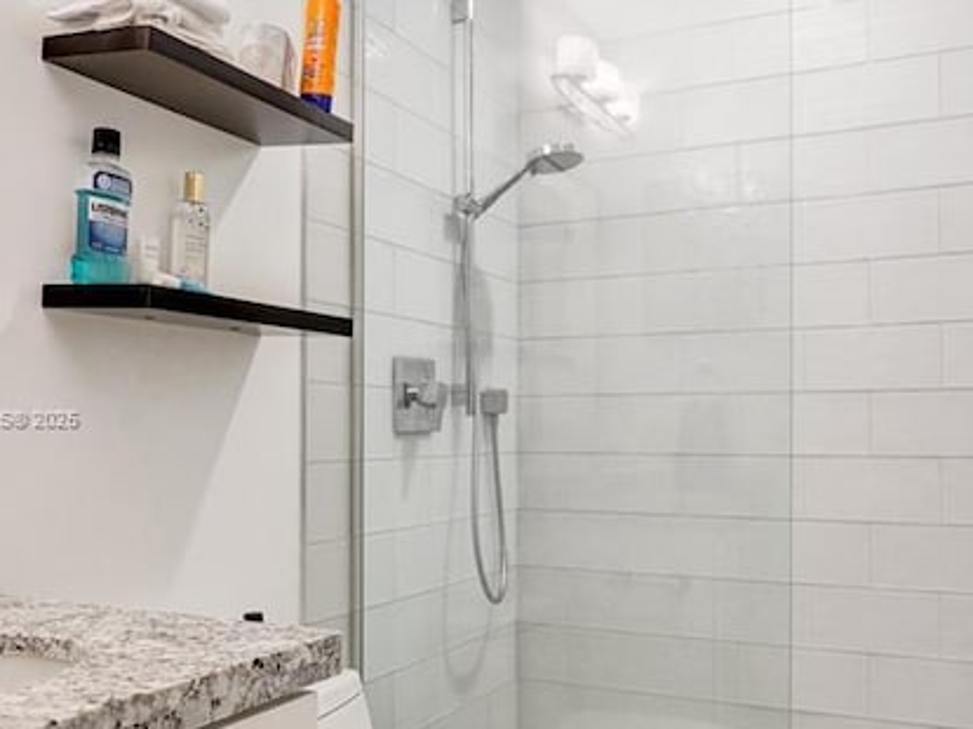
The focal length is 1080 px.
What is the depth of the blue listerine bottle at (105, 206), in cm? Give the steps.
Edge pixels: (105, 127), (99, 284)
Physical size ~ 21.7 cm
Apparent size = sqrt((105 - 99)**2 + (284 - 127)**2) = 157 px
Depth = focal length * physical size / apparent size = 1080 * 21.7 / 157 = 149.3 cm
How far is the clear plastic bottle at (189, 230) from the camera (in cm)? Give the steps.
Edge pixels: (192, 170), (188, 289)
Physical size ~ 18.1 cm
Apparent size = sqrt((192 - 188)**2 + (289 - 170)**2) = 119 px
Depth = focal length * physical size / apparent size = 1080 * 18.1 / 119 = 164.3 cm
